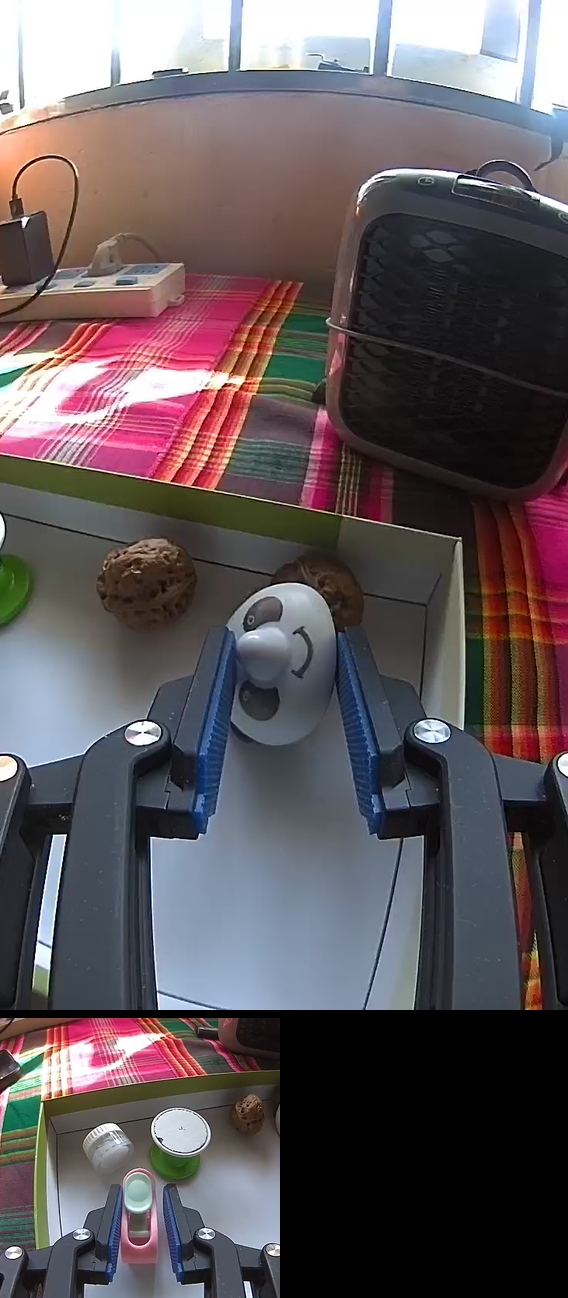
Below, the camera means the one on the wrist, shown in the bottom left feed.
Query: Estimate the true distance between the pink toy at (139, 1245) and the tray at (55, 1119). Answer in centimeters. A rough figure will do.
Result: 10 cm.
Query: the pink toy at (139, 1245) or the tray at (55, 1119) nearer to camera
Result: The pink toy.
Query: Would the pink toy at (139, 1245) go between two walls 3 cm apart?
Result: Yes.
